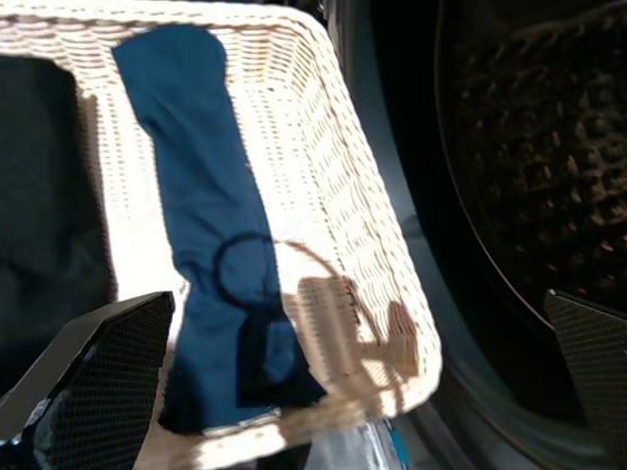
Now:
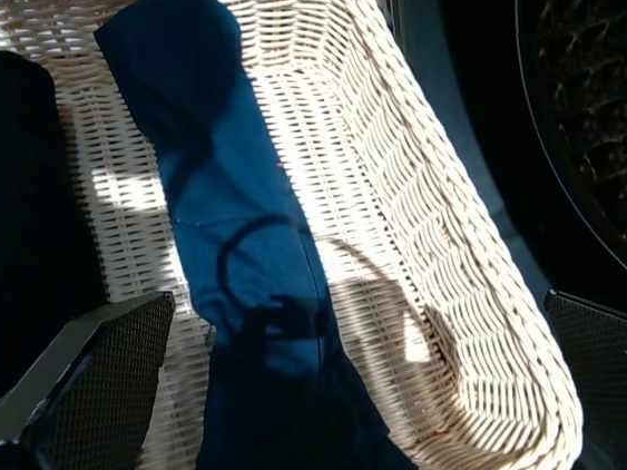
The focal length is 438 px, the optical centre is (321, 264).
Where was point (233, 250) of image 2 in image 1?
[207, 226]
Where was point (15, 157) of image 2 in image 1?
[44, 139]
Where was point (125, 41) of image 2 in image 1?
[136, 58]
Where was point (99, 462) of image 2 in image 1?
on the gripper
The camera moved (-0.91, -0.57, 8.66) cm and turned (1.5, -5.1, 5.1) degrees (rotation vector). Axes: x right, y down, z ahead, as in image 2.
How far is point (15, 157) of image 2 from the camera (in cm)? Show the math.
Match in image 1: (44, 139)
Lens distortion: small
Corrected for the turn = (44, 139) rotated by (-1.5, 5.1, -5.1) degrees = (89, 179)
Parallax in x = 89 - 15 = 74 px
Pixels from centre = 89 - 321 = -232 px
Depth = (focal length * move right - pixels from centre * move ahead) / parallax = (438 * (-0.91) - (-232) * 8.66) / 74 = (-398.58 - (-2009.12)) / 74 = 1610.54 / 74 = 21.8 cm
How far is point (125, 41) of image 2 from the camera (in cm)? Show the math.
Match in image 1: (136, 58)
Lens distortion: small
Corrected for the turn = (136, 58) rotated by (-1.5, 5.1, -5.1) degrees = (166, 93)
Parallax in y = 93 - 41 = 52 px
Pixels from centre = 93 - 264 = -171 px
Depth = (focal length * move down - pixels from centre * move ahead) / parallax = (438 * (-0.57) - (-171) * 8.66) / 52 = (-249.66 - (-1480.86)) / 52 = 1231.2 / 52 = 23.7 cm
